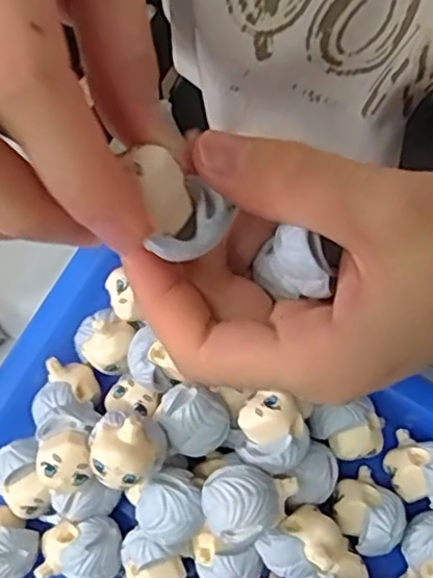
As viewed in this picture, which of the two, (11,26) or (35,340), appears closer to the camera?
(11,26)

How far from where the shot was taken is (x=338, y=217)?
0.166 meters

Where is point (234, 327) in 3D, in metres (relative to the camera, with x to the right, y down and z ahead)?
(0.005, 0.011, 0.176)

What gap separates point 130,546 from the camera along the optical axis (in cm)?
22.1

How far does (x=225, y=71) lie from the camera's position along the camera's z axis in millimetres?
249

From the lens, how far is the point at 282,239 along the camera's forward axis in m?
0.174

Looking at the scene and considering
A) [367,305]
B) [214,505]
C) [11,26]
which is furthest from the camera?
[214,505]

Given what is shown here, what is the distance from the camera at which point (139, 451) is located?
0.199 m

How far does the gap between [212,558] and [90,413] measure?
64mm

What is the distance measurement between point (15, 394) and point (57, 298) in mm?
38

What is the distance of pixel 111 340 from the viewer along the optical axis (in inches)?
9.33

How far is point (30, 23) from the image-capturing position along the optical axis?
139 mm

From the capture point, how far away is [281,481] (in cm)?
20.7

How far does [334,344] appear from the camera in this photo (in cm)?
16.6

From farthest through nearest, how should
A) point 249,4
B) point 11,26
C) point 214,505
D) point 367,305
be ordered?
point 249,4 > point 214,505 > point 367,305 > point 11,26

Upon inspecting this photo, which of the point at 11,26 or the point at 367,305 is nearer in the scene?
the point at 11,26

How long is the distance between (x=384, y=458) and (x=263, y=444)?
0.174 feet

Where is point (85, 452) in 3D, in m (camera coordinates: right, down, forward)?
(-0.042, 0.053, 0.211)

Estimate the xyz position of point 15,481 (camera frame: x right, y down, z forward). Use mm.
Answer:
(-70, 68, 229)

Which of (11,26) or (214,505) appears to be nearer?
(11,26)

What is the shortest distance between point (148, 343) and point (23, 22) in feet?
0.360

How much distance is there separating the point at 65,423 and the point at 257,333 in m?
0.083

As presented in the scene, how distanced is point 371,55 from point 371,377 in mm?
119
